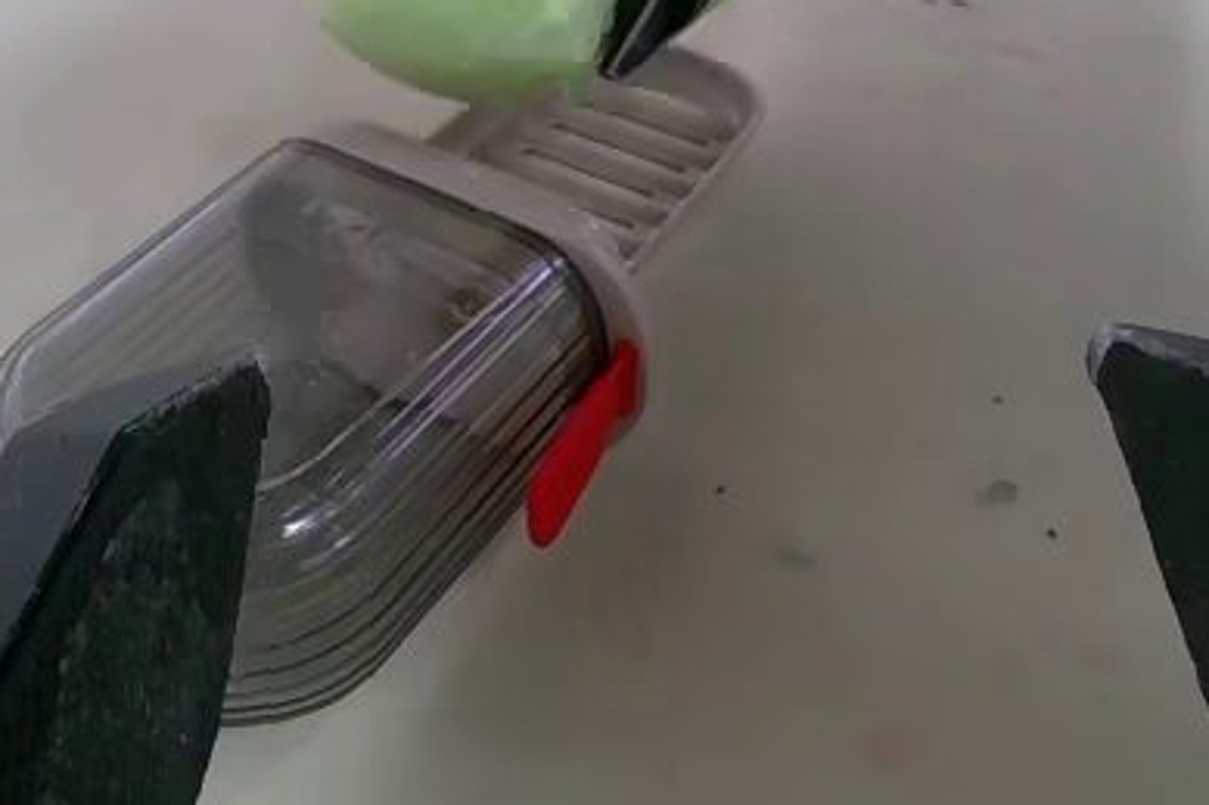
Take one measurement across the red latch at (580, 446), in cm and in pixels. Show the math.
True size: about 3.0 cm
Edges: (529, 530), (638, 353)
Size in the image = sqrt((638 - 529)^2 + (530 - 353)^2) = 208 px
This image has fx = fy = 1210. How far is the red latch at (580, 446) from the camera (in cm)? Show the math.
Distance = focal length * true size / size in the image = 1210 * 3.0 / 208 = 17.5 cm
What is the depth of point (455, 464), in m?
0.160
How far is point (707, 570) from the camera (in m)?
0.174
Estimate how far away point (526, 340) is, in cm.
16.5
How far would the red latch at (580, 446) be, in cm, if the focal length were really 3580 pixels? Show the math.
Distance = focal length * true size / size in the image = 3580 * 3.0 / 208 = 51.6 cm
